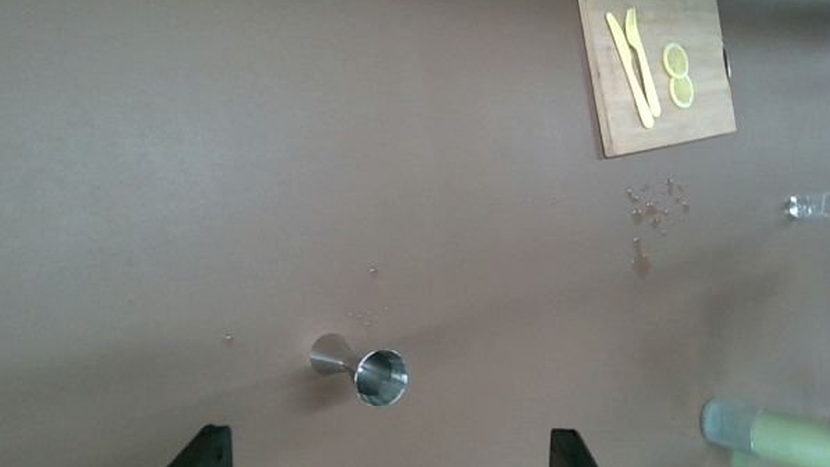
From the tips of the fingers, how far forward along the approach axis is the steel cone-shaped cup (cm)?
28.9 centimetres

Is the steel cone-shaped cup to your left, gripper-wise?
yep

